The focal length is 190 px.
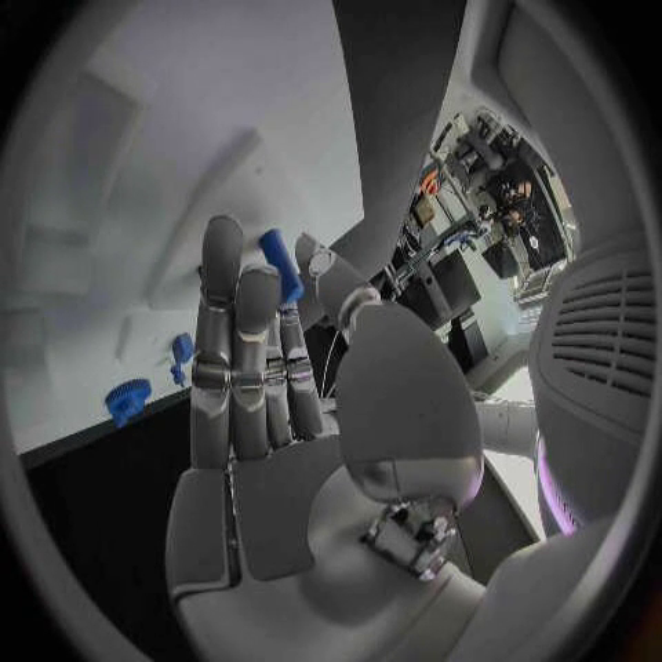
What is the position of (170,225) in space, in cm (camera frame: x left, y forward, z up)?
(7.6, 6.7, 4.1)

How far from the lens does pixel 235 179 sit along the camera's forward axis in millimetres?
74

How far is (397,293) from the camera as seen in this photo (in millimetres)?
1105

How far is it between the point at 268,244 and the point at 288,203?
2.7 centimetres

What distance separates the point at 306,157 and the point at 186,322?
0.478ft

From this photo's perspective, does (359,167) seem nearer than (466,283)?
Yes

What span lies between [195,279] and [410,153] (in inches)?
8.30

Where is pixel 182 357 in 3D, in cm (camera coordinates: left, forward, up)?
(12.9, 13.8, -2.0)

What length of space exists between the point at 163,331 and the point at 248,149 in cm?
13.7

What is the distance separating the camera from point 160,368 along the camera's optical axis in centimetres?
16.7

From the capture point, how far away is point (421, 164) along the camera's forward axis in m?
0.17

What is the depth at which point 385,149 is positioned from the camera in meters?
0.12

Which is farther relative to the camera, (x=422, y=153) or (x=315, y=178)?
(x=422, y=153)

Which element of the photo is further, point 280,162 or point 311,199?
point 311,199

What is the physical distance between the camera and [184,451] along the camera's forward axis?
551 millimetres

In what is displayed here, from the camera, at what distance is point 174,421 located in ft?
1.87

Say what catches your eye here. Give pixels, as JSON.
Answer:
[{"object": "blue peg", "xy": [282, 266]}]

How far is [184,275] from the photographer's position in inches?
3.81
